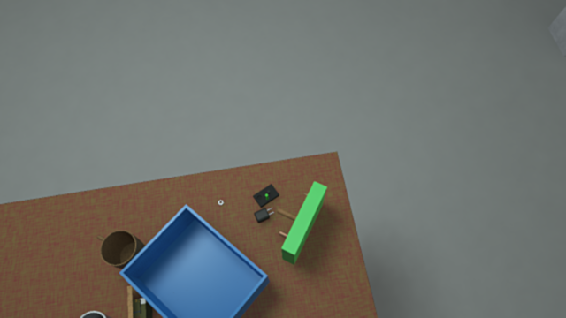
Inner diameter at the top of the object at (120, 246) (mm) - 86 millimeters
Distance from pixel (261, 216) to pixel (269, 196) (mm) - 69 millimeters
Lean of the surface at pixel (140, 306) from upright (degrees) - 90°
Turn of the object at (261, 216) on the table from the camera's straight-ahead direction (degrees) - 66°
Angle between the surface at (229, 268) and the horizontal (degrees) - 0°
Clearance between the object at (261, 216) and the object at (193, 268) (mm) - 100 millimeters
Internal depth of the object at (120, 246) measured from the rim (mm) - 109 millimeters
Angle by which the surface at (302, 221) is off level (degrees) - 0°
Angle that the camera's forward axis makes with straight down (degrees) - 24°
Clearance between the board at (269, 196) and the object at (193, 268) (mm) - 140 millimeters
